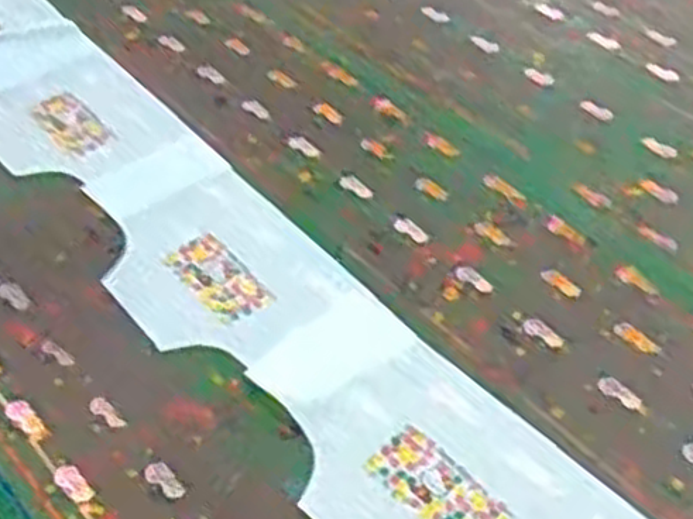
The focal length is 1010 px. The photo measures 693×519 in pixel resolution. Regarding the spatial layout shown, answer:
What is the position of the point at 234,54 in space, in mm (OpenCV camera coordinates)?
(-118, -217, 1067)

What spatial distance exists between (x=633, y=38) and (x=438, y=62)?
0.693 feet

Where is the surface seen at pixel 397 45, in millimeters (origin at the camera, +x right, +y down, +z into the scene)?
(54, -229, 1082)

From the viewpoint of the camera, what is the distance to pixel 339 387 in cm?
76.6

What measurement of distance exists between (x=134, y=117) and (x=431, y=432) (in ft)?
1.52

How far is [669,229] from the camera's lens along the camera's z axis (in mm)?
884

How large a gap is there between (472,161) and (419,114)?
7.8cm

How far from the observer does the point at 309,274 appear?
854 millimetres

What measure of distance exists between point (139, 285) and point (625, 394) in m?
0.40

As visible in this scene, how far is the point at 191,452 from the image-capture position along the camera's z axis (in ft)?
2.39

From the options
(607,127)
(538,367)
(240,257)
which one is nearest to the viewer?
(538,367)

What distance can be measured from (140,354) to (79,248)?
134 millimetres

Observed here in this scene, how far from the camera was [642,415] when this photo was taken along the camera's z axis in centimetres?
74.9

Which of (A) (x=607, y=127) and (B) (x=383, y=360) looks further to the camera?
(A) (x=607, y=127)

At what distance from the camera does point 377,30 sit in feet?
3.66

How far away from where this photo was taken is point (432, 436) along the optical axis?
735 mm

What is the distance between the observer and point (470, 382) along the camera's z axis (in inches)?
30.40

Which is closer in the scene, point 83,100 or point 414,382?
point 414,382

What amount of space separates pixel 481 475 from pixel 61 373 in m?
0.33

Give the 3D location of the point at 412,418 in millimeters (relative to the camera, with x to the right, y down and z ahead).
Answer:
(49, 117, 744)

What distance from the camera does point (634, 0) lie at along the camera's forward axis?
113.1 centimetres

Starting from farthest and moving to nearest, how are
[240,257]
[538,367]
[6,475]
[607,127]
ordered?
[607,127] > [240,257] > [538,367] > [6,475]

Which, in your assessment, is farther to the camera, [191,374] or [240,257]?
[240,257]
